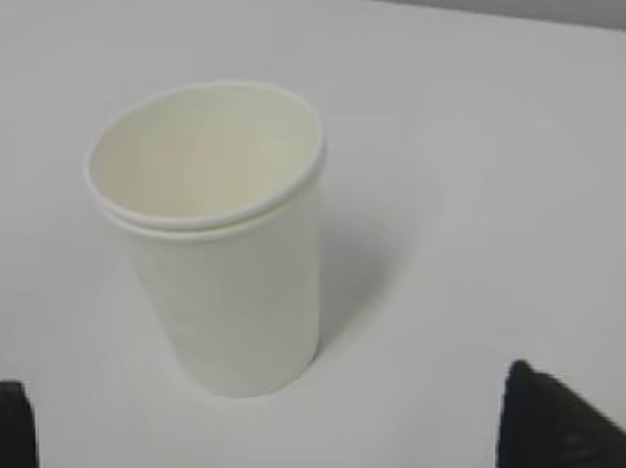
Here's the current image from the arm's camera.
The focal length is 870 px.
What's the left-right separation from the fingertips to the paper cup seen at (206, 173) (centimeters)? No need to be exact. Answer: 2 centimeters to the left
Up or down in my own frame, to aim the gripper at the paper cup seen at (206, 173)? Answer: down
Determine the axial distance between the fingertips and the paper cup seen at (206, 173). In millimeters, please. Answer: 188 millimeters
